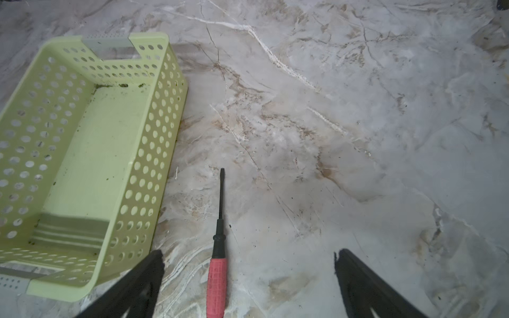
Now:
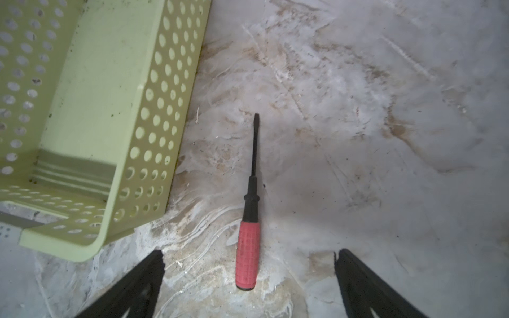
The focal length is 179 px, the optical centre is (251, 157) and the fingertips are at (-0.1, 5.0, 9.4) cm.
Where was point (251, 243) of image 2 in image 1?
[218, 276]
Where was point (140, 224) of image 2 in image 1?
[125, 268]
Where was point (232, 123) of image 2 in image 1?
[204, 177]
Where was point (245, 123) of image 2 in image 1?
[214, 176]
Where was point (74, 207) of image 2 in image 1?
[69, 261]
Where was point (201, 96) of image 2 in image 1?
[180, 158]
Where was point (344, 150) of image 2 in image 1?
[289, 191]
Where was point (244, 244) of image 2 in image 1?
[212, 278]
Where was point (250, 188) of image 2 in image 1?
[218, 229]
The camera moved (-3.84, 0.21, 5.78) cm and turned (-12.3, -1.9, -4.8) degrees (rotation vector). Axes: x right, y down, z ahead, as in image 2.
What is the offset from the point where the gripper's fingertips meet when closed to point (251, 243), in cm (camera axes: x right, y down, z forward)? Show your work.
Same point in image 1: (218, 276)
Lens distortion: small
Corrected for the turn = (218, 276) rotated by (12.3, 1.9, 4.8) degrees = (220, 224)
Parallax in x = 220 - 251 = -31 px
Pixels from centre = 220 - 251 = -31 px
Depth = (focal length × move right - pixels from centre × move ahead) / parallax = (179 × (-3.84) - (-31) × 5.78) / (-31) = (-687.36 - (-179.18)) / (-31) = -508.18 / (-31) = 16.4 cm
Right of the camera ≈ 0.0 cm
Down from the camera ≈ 7.4 cm
Offset = (right, down, depth) - fingertips = (0.0, 7.4, 16.4) - (-0.1, 5.0, 9.4) = (0.1, 2.4, 7.0) cm
Between the fingers? no
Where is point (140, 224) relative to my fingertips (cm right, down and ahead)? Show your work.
Same point in image 1: (125, 268)
Lens distortion: small, but non-square pixels can throw off triangulation
Depth ≈ 16.0 cm
Right of the camera ≈ -9.9 cm
Down from the camera ≈ 5.6 cm
Offset = (right, down, depth) - fingertips = (-9.9, 5.6, 16.0) - (-0.1, 5.0, 9.4) = (-9.8, 0.6, 6.6) cm
Between the fingers? no
